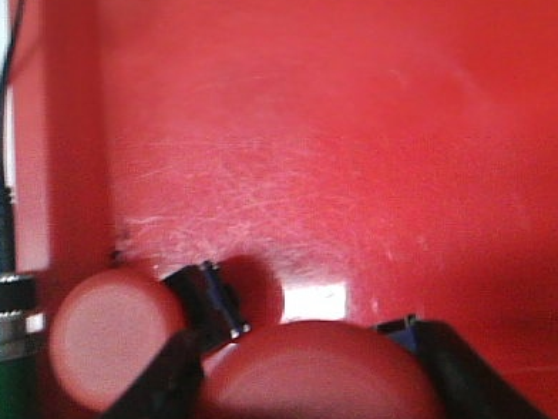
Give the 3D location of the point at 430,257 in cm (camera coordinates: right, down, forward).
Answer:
(5.7, 1.8, 26.0)

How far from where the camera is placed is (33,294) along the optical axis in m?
0.224

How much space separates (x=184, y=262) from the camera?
0.902 feet

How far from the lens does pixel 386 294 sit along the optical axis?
262mm

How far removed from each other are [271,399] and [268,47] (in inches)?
8.08

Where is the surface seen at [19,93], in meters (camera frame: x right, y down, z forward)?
(-0.094, -0.042, 0.259)

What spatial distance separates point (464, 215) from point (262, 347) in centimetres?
17.8

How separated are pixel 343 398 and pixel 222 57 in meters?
0.210

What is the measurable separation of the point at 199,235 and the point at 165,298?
80 mm

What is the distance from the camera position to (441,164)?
0.867 feet

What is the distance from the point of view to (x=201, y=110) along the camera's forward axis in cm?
28.0

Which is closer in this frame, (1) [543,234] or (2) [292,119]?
(1) [543,234]

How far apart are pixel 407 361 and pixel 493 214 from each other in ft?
0.568

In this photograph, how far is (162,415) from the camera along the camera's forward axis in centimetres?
8.9

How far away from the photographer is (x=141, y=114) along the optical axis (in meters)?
0.283

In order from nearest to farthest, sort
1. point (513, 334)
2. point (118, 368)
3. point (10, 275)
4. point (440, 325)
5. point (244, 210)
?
point (440, 325), point (118, 368), point (10, 275), point (513, 334), point (244, 210)

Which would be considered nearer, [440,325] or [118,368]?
[440,325]

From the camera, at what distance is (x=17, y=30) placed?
261 millimetres

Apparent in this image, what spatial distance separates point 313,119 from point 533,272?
0.100 meters

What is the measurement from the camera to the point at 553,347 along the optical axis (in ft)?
0.809

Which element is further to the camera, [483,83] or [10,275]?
[483,83]

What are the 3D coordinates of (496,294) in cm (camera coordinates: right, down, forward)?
(7.9, 3.1, 25.4)

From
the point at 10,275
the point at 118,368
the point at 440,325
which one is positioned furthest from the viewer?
the point at 10,275
